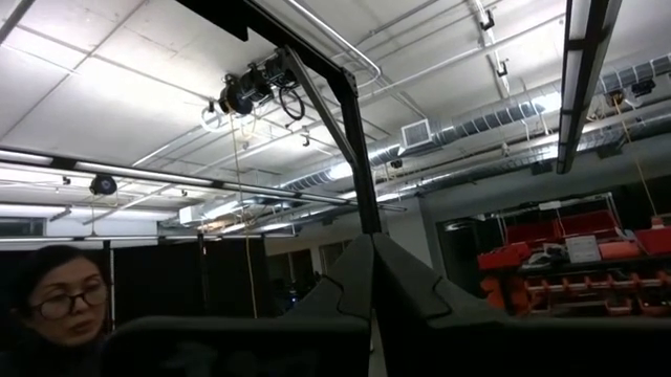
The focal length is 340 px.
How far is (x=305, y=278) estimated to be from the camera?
16.656ft

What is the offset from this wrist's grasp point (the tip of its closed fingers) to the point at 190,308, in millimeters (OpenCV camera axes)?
(-971, 760, 2099)

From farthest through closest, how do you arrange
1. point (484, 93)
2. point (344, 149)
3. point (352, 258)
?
point (484, 93) → point (344, 149) → point (352, 258)

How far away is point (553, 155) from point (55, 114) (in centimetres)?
551.7

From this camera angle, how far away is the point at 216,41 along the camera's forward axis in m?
2.529

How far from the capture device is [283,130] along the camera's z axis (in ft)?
12.614

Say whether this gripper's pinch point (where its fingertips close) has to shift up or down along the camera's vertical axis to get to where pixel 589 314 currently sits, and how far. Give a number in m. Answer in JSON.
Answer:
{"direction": "down", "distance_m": 0.736}

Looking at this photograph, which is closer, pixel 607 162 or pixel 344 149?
pixel 344 149

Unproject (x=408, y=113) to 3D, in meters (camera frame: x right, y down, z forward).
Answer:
(0.805, -0.859, 3.806)

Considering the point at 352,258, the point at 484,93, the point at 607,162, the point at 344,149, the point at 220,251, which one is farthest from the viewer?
the point at 607,162

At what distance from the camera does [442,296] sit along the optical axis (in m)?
0.065

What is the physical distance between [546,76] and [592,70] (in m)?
1.706

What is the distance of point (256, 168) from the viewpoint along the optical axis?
465.0 centimetres

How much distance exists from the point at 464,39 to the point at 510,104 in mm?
1149

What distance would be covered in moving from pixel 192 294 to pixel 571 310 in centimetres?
243.6

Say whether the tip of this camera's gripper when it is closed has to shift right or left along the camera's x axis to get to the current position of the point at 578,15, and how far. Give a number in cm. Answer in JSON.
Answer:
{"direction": "right", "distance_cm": 105.9}

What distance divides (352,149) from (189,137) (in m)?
3.371

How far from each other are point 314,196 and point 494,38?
3199 mm

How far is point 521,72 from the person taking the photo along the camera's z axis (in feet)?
10.827

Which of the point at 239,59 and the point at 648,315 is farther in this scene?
the point at 239,59

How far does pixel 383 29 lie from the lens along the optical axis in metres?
2.561

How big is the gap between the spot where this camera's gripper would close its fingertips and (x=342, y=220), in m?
5.183

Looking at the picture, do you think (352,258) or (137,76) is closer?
(352,258)

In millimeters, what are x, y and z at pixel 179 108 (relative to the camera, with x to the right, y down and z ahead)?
(-1491, -775, 3200)

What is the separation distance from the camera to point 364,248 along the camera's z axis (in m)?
0.092

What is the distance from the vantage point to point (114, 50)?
2446 mm

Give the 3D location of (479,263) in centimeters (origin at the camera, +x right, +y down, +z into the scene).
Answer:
(121.2, 62.3, 286.0)
